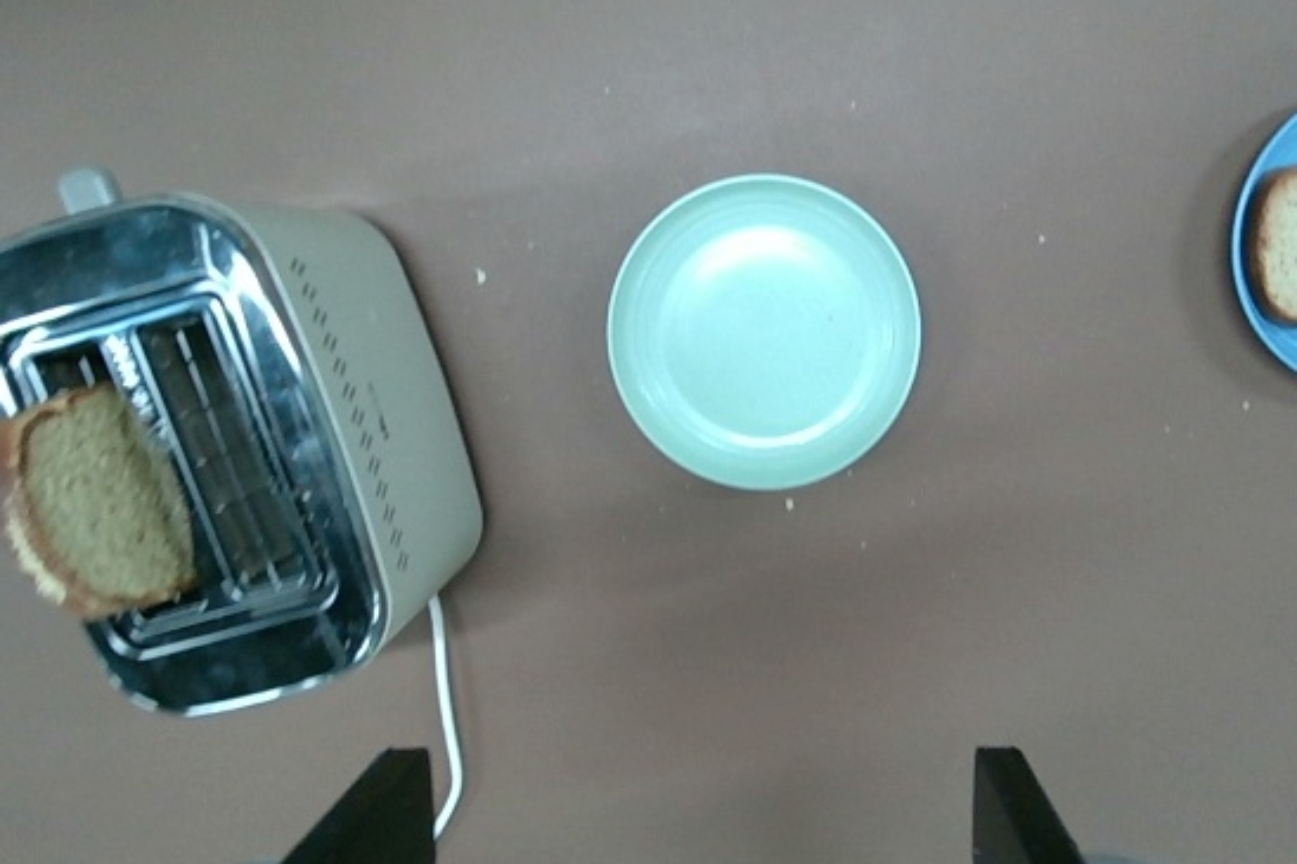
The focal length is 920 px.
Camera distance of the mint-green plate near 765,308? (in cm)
59.6 centimeters
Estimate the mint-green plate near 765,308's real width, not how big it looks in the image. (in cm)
19.8 centimeters
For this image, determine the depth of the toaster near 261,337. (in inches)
16.7 inches
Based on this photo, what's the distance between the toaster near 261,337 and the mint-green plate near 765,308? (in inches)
11.5 inches
